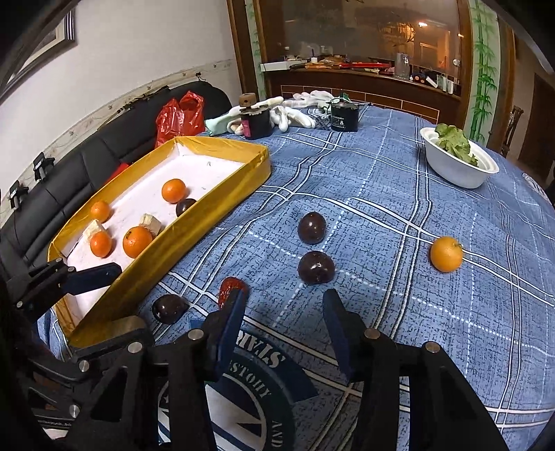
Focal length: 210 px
Say how much deeper point (366, 134) sits than point (254, 185). Measure in millimetres.

99 millimetres

Point (272, 274) or point (330, 373), which one's closer?

point (330, 373)

Guess how far point (200, 349) is from the lens. Measure in millimetres.

70 millimetres

Next, the distance between point (366, 134) and point (330, 373). Measure in millimetres.

390 millimetres

depth from camera for point (264, 130)
Measure in millimetres.

366 millimetres

Can you tell how far point (285, 108) is from the camera, in millimetres?

377 millimetres

